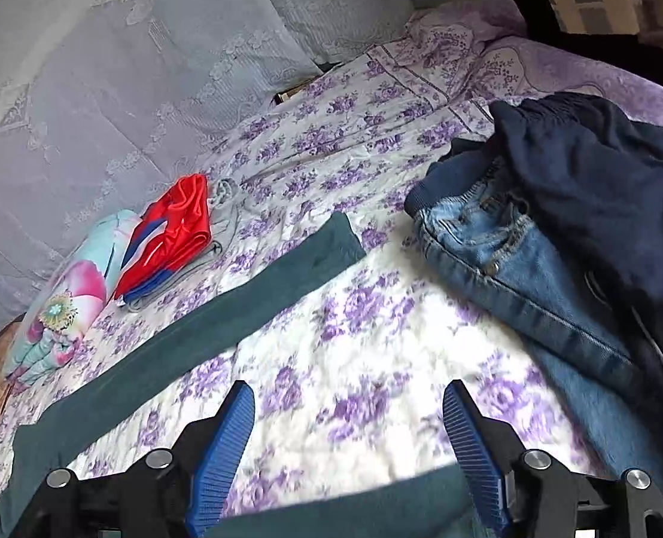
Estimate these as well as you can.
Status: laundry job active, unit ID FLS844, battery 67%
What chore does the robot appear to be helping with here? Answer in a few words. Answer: Sorting or folding clothes
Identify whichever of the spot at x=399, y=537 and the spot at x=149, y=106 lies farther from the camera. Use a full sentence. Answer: Of the two, the spot at x=399, y=537 and the spot at x=149, y=106, the farther is the spot at x=149, y=106.
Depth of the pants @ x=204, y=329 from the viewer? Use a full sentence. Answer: In camera coordinates, the pants @ x=204, y=329 have a depth of 379 millimeters.
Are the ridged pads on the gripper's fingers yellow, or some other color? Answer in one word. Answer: Blue
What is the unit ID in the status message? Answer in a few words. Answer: FLS844
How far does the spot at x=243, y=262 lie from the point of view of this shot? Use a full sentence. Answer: The range from the camera to the spot at x=243, y=262 is 486 millimeters.
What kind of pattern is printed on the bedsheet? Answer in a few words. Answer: Purple flowers on white
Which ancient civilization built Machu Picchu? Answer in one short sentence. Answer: The Inca built Machu Picchu.
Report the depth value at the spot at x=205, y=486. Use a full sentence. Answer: Relative to the camera, the spot at x=205, y=486 sits at a depth of 69 millimeters.
